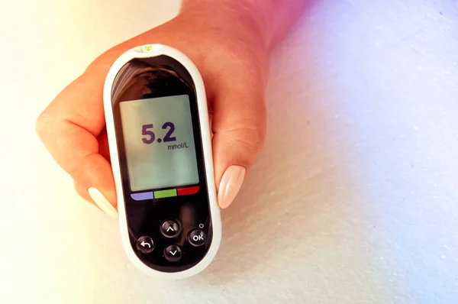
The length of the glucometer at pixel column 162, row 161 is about 3.9in.
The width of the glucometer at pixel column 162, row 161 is 1.7in.
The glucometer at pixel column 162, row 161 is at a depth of 13.2in.
